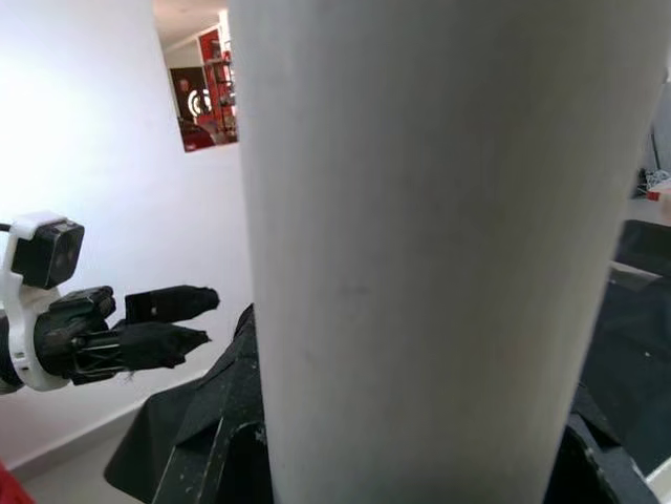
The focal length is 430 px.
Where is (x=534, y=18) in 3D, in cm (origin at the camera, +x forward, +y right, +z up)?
(3.8, 1.8, 2.1)

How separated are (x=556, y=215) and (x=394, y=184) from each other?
1.8 centimetres

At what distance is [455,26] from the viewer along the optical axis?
0.04 m

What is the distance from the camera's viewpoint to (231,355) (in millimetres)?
77

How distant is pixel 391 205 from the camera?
4.5 cm

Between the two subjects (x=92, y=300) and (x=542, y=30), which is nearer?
(x=542, y=30)

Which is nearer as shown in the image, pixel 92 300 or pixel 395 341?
pixel 395 341

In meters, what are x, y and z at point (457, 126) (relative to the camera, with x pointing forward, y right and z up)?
(0.042, 0.012, 0.012)

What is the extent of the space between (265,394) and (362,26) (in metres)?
0.05

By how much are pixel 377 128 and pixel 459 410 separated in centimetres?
3.7

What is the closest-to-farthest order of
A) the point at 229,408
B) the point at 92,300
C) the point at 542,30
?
the point at 542,30 < the point at 229,408 < the point at 92,300

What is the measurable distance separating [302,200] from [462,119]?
19 mm

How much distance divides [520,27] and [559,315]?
0.03 meters

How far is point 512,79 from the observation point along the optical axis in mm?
40

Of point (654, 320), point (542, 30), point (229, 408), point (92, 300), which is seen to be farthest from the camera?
point (654, 320)

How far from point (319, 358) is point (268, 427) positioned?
1.5 cm

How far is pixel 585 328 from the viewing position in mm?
55

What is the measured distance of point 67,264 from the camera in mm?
301

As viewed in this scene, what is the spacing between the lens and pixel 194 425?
0.06 m

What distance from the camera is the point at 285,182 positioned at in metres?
0.05

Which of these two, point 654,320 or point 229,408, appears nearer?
point 229,408

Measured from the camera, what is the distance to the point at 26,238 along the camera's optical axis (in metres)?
0.27

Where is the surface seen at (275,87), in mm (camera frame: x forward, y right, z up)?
(46, -7, 18)
